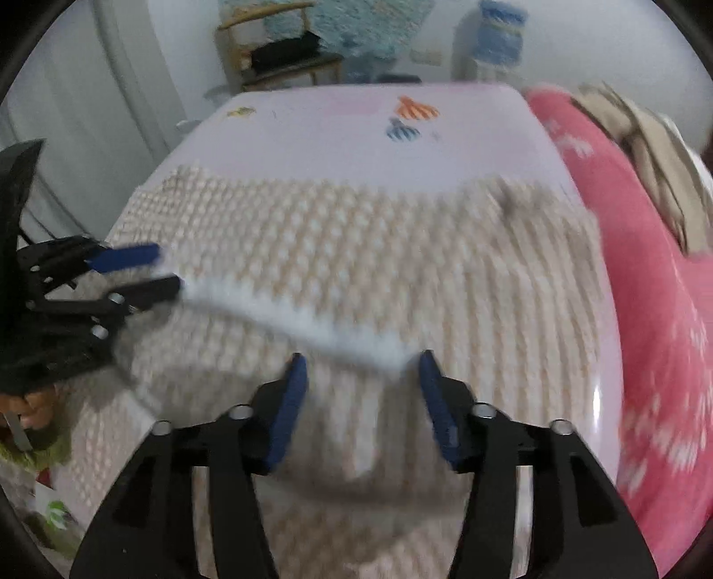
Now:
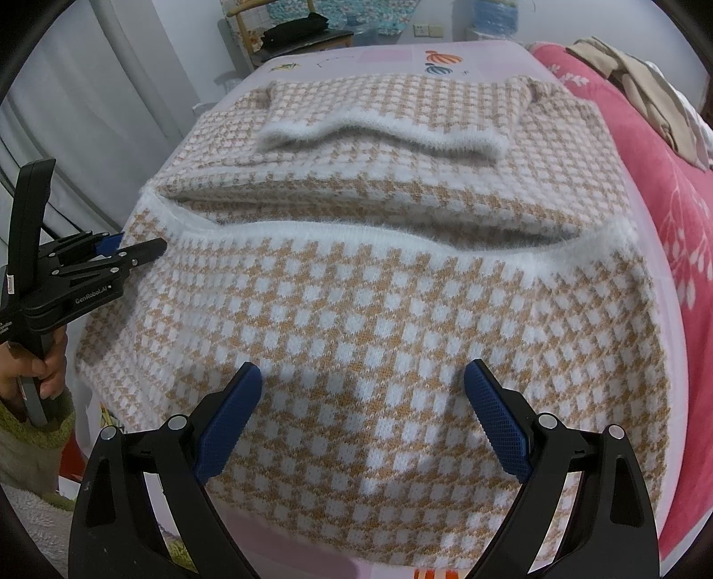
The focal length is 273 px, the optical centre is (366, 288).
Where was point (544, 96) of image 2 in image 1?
[520, 210]
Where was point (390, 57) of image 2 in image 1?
[352, 106]
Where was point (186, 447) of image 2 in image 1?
on the gripper
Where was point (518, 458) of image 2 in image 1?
on the gripper
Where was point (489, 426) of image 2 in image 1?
on the gripper
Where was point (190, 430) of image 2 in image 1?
on the gripper
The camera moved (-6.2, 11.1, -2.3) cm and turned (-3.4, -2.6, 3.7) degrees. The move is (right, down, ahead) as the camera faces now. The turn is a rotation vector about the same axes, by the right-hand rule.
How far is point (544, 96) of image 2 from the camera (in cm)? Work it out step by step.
Match in image 1: (520, 210)
Lens distortion: too large to triangulate
Depth by eye: about 15.4 cm
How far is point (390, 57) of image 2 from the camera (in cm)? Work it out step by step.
Match in image 1: (352, 106)
Lens distortion: too large to triangulate
Depth by eye: about 32.4 cm
